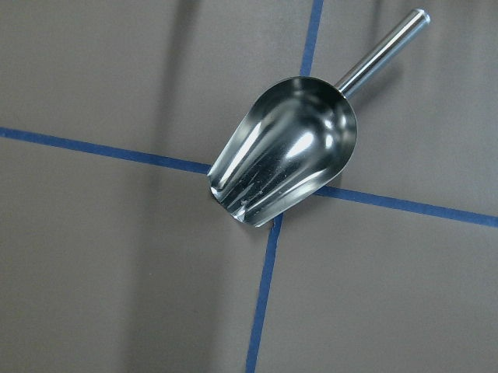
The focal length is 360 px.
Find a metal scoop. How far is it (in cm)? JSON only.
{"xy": [292, 143], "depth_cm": 32.7}
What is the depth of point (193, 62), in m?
0.360
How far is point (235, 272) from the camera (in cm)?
35.0
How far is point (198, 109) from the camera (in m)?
0.358
